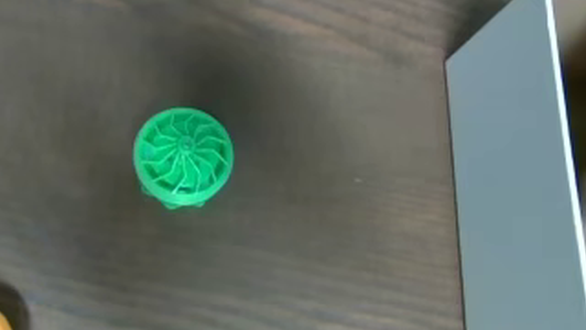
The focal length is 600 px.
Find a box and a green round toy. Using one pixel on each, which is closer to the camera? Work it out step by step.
Box: at (561, 281), depth ≈ 25.8 cm
Green round toy: at (182, 140), depth ≈ 30.7 cm
Depths: 25.8 < 30.7
Answer: box
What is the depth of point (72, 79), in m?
0.336
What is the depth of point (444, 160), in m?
0.368
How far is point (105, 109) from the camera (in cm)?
33.4
